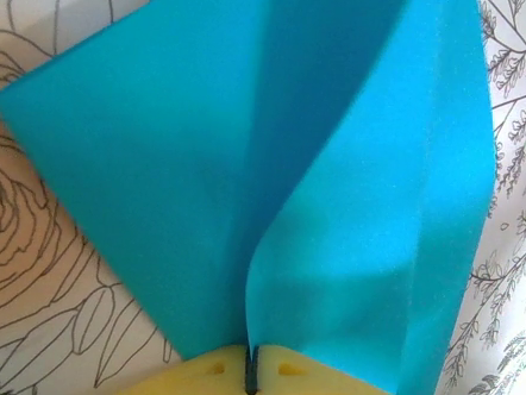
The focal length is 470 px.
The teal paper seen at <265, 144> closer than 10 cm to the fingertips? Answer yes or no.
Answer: Yes
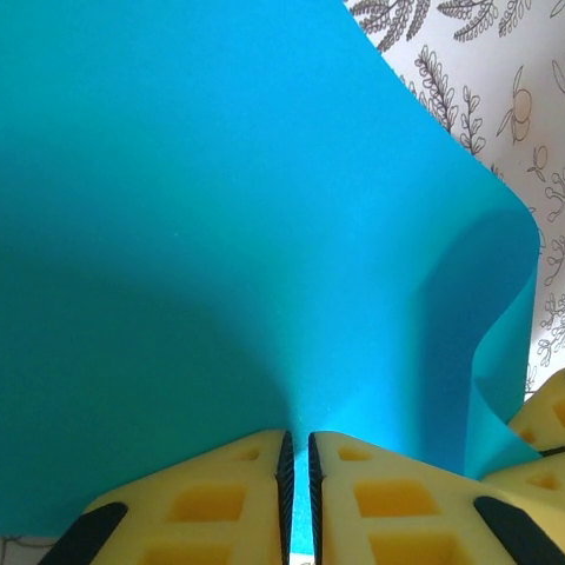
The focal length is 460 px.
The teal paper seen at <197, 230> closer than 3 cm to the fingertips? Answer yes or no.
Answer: No
